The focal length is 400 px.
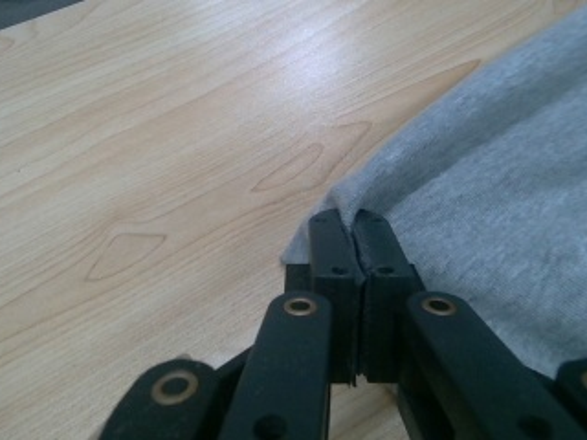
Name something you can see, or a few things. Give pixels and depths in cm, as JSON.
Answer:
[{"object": "grey garment", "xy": [554, 184], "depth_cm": 14.6}]

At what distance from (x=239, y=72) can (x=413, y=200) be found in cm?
11.2

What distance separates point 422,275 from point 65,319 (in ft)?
0.395

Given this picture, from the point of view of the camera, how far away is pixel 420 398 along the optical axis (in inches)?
2.80

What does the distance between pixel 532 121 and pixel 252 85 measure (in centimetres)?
12.7

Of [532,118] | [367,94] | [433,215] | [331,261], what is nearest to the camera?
[331,261]

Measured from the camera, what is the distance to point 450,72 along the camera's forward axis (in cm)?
19.2

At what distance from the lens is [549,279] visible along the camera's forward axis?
119 mm

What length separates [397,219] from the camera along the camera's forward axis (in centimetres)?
14.2

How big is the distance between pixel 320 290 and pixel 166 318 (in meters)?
0.075

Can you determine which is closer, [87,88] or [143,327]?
[143,327]

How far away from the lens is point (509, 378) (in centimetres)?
5.4

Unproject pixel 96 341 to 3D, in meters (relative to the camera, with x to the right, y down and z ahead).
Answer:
(-0.065, 0.040, 0.132)

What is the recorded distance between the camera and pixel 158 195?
16.3 cm

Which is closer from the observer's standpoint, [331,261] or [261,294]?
[331,261]

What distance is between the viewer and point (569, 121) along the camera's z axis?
0.531 feet

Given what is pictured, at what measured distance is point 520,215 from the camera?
139 mm

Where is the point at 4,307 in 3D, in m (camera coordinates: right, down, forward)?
(-0.101, 0.030, 0.140)
